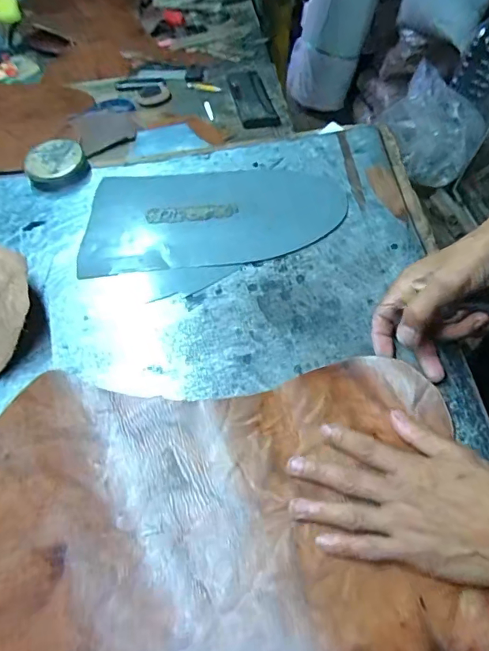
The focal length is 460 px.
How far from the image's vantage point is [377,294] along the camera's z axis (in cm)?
47.1

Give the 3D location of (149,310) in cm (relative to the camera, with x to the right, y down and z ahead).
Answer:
(-10.0, -1.5, 48.3)

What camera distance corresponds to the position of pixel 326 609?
1.060 feet

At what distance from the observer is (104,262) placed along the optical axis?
0.526 metres

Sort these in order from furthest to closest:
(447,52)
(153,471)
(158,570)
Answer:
(447,52) > (153,471) > (158,570)

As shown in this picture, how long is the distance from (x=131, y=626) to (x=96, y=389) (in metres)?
0.193

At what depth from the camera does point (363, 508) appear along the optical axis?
34.5 centimetres

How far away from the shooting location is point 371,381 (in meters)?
0.414

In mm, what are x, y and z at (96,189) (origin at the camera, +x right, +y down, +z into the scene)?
(-190, -174, 590)

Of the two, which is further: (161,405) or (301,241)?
(301,241)

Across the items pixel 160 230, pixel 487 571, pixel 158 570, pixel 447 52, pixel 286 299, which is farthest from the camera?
pixel 447 52

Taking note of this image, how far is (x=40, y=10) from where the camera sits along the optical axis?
0.902 m

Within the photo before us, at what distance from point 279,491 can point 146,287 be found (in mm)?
254

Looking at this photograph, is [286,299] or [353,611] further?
[286,299]

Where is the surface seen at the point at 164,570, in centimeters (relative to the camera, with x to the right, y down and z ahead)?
(-6.0, 18.2, 34.4)

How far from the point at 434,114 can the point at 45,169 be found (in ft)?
5.026

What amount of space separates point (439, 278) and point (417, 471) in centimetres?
15.2

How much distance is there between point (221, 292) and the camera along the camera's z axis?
0.489m

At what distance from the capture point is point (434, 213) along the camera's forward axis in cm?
173.2

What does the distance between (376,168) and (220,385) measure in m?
0.336

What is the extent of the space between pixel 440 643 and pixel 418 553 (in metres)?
0.057

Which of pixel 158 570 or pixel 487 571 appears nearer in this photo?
pixel 487 571

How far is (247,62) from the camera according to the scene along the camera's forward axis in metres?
0.829
